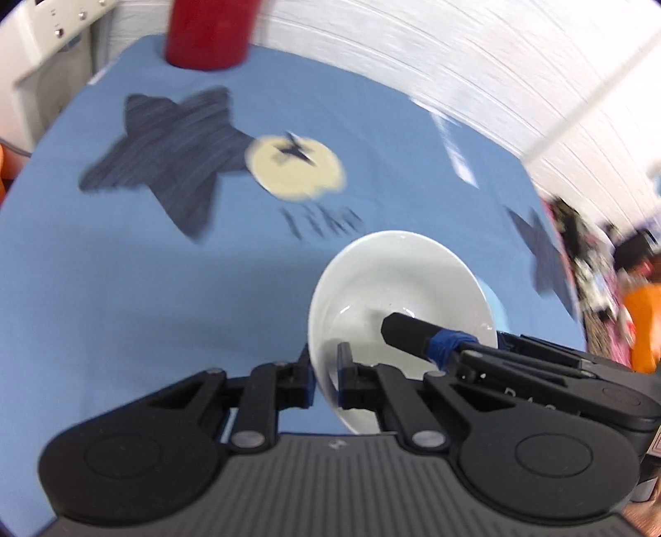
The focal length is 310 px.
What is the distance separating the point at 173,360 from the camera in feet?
0.650

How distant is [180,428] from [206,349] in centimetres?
16.9

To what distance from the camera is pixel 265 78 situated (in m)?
0.373

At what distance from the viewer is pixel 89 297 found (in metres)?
0.184

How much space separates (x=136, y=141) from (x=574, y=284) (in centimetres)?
99.9

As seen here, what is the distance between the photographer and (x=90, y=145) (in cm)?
22.6

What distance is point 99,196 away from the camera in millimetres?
215

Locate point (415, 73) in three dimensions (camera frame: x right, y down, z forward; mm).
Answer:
(141, -379, 479)

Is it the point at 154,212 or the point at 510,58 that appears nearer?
the point at 154,212

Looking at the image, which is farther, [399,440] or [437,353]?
[437,353]

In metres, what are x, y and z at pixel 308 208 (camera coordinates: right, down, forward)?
(-0.032, -0.066, 0.304)

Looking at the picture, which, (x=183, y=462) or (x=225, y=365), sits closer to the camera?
(x=183, y=462)

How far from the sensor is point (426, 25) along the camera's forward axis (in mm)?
383

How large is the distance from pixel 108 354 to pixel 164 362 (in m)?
0.047

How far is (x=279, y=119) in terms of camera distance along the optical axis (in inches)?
13.58

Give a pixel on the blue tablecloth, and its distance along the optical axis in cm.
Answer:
[124,289], 20.0 cm

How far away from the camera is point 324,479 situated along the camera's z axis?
0.048m

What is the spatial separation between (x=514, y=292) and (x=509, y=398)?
0.382 m
